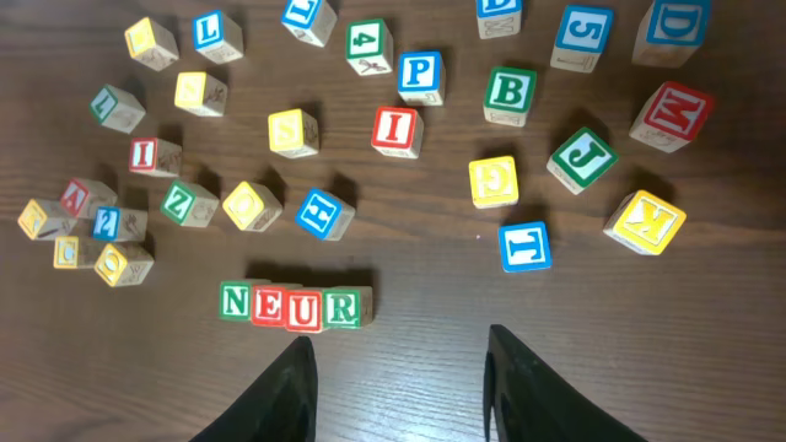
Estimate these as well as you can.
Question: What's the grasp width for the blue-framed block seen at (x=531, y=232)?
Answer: approximately 0.031 m

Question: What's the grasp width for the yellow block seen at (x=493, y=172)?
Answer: approximately 0.030 m

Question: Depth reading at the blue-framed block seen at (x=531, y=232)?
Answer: approximately 0.260 m

